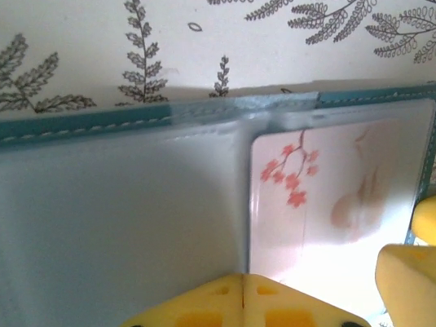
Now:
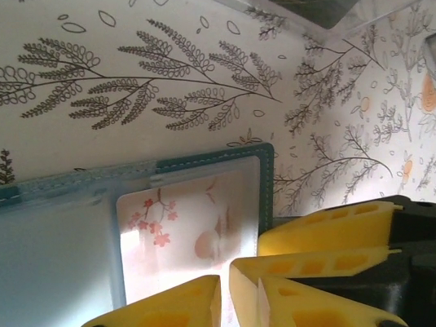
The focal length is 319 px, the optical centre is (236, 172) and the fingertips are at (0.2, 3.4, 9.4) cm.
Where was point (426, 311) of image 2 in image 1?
out of view
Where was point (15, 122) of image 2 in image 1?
[239, 25]
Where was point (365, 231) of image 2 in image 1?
out of view
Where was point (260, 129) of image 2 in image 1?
out of view
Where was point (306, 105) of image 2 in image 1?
out of view
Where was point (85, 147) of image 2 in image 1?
[295, 64]
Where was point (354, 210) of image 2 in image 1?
out of view
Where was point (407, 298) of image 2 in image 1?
out of view
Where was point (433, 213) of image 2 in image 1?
out of view
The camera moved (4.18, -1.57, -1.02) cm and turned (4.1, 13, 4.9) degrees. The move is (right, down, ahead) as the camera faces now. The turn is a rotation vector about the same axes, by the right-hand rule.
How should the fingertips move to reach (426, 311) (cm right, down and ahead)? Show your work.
In image 1: out of view, so can't triangulate
Estimated depth ≈ 8.0 cm
Right of the camera = (x − centre x) × depth ÷ focal length = (426 − 236) × 8.0 ÷ 319 = 4.8 cm
Down from the camera = (y − centre y) × depth ÷ focal length = (311 − 172) × 8.0 ÷ 319 = 3.5 cm
Offset = (right, down, depth) − fingertips = (4.8, 3.5, 8.0) − (0.2, 3.4, 9.4) = (4.6, 0.1, -1.4) cm
Between the fingers? maybe
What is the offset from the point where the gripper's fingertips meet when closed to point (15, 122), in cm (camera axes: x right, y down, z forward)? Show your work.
In image 1: (239, 25)
Lens distortion: small
Without the rotation = (239, 25) rotated by (-4.1, -13, -4.9) degrees = (155, 52)
Disparity in x = 155 − 15 = 140 px
Pixels from centre = 155 − 236 = -81 px
Depth = (focal length × move right − pixels from centre × move ahead) ÷ disparity = (319 × 4.18 − (-81) × (-1.02)) ÷ 140 = (1333.42 − 82.62) ÷ 140 = 1250.8 ÷ 140 = 8.9 cm
Right of the camera = (x − centre x) × depth ÷ focal length = (15 − 236) × 8.9 ÷ 319 = -6.2 cm
Down from the camera = (y − centre y) × depth ÷ focal length = (122 − 172) × 8.9 ÷ 319 = -1.4 cm
Offset = (right, down, depth) − fingertips = (-6.2, -1.4, 8.9) − (0.2, 3.4, 9.4) = (-6.4, -4.8, -0.5) cm
Between the fingers? no
